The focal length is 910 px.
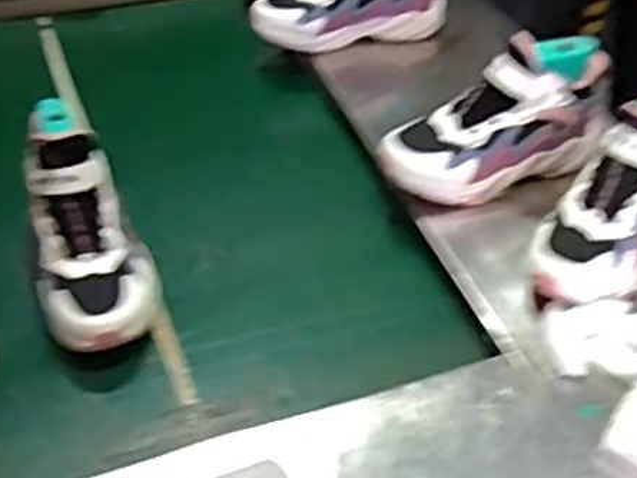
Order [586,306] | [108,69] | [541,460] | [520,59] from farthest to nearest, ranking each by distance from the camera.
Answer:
[108,69] → [520,59] → [586,306] → [541,460]

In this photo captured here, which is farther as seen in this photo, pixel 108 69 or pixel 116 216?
pixel 108 69

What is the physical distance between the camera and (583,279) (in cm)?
81.4

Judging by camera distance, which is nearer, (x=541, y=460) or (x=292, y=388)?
(x=541, y=460)

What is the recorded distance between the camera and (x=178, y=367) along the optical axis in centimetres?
82.7

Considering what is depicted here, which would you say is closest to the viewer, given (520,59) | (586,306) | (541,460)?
(541,460)

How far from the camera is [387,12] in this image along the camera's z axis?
3.736ft

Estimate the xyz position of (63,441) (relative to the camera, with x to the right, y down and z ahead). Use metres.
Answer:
(-0.205, 0.163, 0.758)

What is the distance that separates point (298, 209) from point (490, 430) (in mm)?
355

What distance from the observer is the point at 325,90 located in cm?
118.1

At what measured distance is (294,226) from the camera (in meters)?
0.984

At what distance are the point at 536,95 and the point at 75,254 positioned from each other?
18.50 inches

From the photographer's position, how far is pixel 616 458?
0.712m

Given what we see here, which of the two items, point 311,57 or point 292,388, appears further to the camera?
point 311,57

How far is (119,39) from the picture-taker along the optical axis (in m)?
1.210

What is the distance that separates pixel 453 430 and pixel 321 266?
0.851 ft

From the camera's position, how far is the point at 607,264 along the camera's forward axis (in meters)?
0.815

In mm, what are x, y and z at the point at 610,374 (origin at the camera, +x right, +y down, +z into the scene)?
(249, 114, 767)

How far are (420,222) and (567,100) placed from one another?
20.0 centimetres

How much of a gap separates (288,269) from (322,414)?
22.2 centimetres

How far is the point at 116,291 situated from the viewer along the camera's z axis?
2.680 ft

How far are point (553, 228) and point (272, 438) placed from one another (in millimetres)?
320

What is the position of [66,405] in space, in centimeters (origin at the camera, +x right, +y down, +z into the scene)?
(-21.2, 13.9, 78.7)
